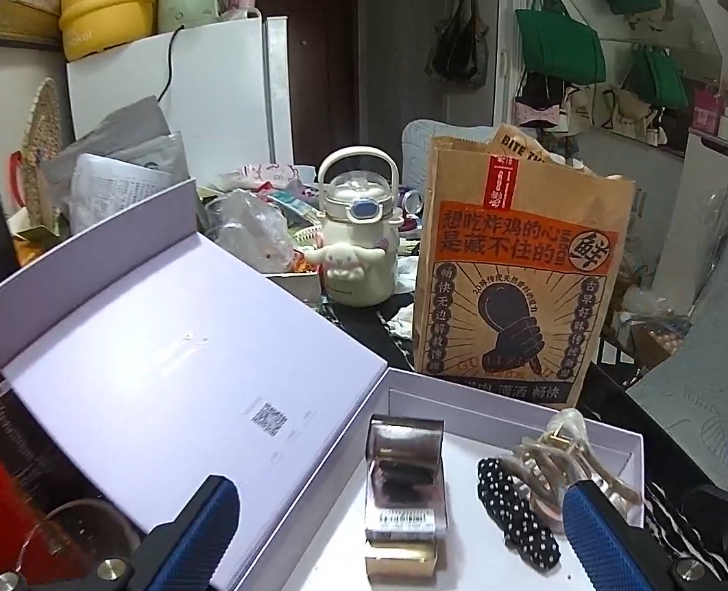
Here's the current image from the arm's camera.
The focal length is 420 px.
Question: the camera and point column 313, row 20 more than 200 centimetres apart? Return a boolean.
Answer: True

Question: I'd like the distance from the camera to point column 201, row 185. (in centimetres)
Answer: About 89.9 centimetres

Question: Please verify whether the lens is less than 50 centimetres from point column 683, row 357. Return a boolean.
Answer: False

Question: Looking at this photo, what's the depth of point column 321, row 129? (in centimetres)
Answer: About 367.0 centimetres

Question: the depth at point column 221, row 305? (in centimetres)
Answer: About 32.6 centimetres

